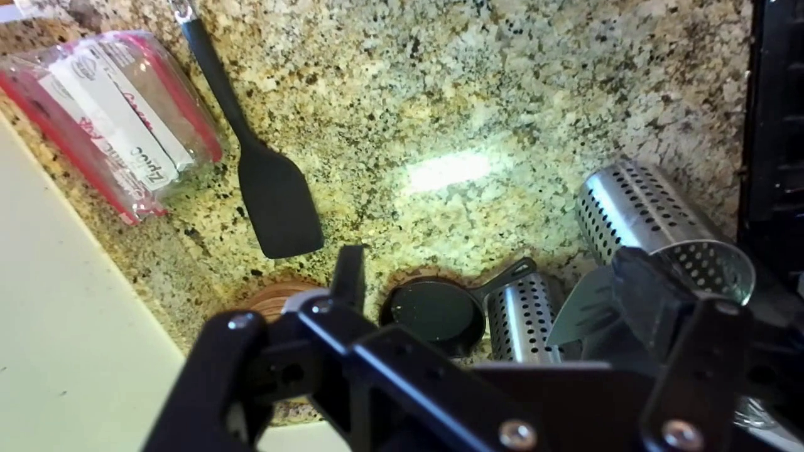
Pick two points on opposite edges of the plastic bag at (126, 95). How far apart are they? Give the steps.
Physical size ≈ 16.1 cm
Endpoints: (64, 153), (170, 55)
Size in the image = √((170 − 64)² + (153 − 55)²) = 144 px
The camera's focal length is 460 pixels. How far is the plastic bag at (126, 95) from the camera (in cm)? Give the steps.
Distance = focal length × physical size ÷ size in the image = 460 × 16.1 ÷ 144 = 51.4 cm
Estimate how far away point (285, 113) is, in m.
0.57
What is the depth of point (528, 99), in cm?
54.1
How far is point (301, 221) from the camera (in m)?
0.64
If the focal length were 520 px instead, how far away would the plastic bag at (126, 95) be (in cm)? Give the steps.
Distance = focal length × physical size ÷ size in the image = 520 × 16.1 ÷ 144 = 58.1 cm
